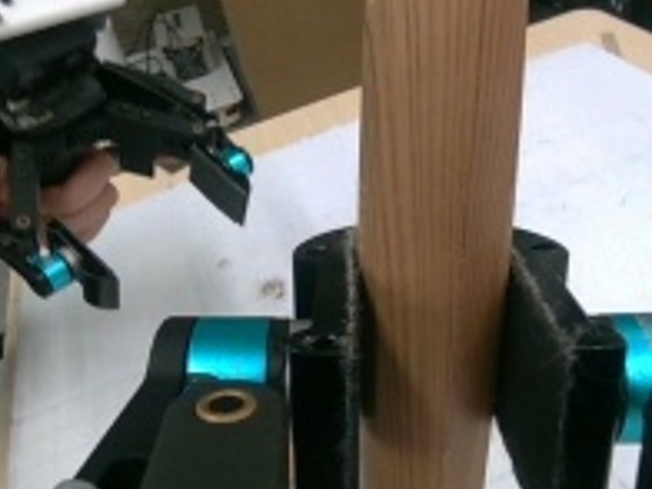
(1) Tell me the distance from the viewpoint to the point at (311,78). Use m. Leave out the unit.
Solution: 1.98
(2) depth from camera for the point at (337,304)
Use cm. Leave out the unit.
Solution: 8
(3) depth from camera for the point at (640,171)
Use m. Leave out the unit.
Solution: 0.46
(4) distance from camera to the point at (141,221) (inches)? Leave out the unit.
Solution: 22
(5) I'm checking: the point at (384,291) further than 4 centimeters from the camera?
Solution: yes
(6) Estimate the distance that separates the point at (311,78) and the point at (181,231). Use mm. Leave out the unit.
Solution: 1506
